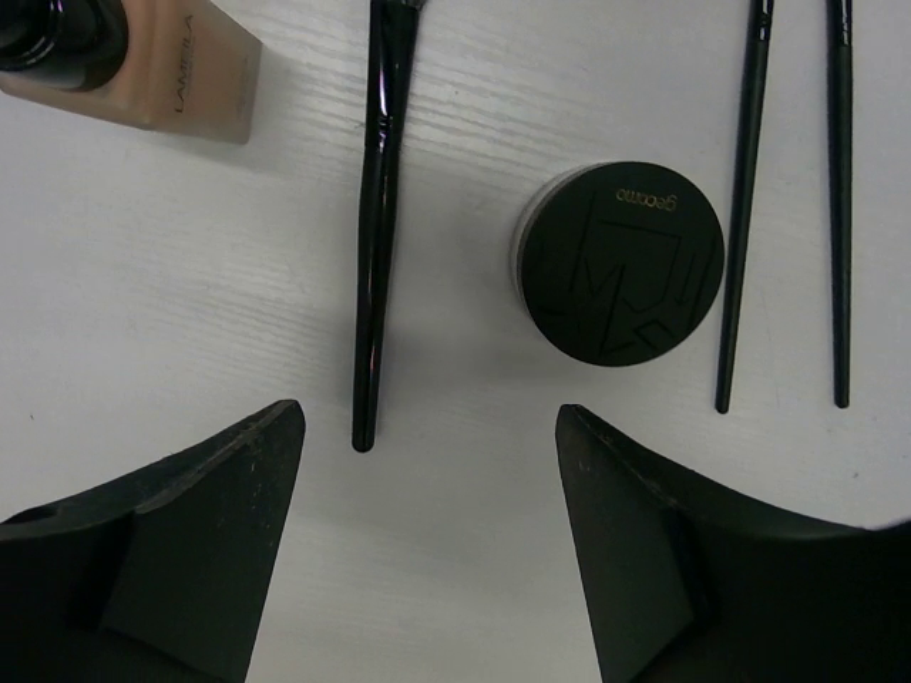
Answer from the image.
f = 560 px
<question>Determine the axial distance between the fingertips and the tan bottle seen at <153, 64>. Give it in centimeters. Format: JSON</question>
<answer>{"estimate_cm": 3}</answer>
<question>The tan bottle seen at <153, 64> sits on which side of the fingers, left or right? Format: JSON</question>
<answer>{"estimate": "left"}</answer>
